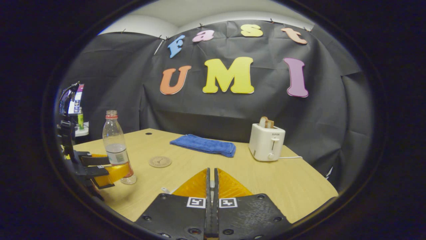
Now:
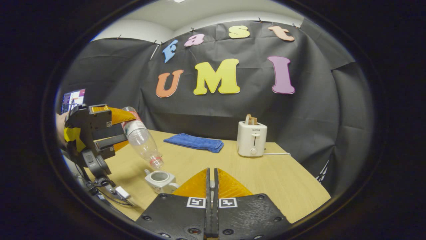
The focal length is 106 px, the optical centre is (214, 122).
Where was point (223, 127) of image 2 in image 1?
[235, 129]
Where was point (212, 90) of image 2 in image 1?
[224, 89]
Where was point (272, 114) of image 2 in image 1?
[285, 117]
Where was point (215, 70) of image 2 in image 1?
[227, 67]
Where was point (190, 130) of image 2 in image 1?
[197, 131]
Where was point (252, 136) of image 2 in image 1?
[271, 140]
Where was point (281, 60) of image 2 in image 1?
[296, 63]
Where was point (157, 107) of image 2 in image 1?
[161, 104]
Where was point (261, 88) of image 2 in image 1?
[276, 89]
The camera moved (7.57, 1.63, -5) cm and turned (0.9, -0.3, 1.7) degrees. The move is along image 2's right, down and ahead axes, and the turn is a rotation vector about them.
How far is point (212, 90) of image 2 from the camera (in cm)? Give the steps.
Match in image 1: (224, 89)
Lens distortion: too large to triangulate
Depth by eye: about 73.8 cm
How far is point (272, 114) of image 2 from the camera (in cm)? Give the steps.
Match in image 1: (285, 117)
Lens distortion: too large to triangulate
Depth by eye: about 59.4 cm
